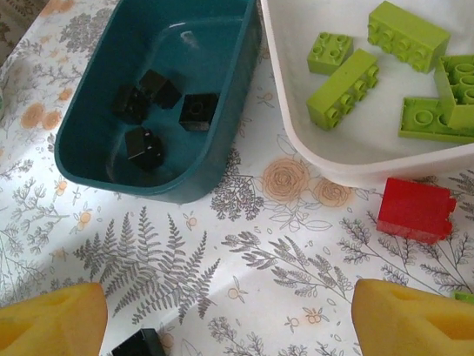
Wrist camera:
Relative to the gripper, is the dark teal tub at column 186, row 23 on the left side?
Yes.
Should the gripper move down or up in the image if it needs to close in on the dark teal tub at column 186, row 23?
Up.
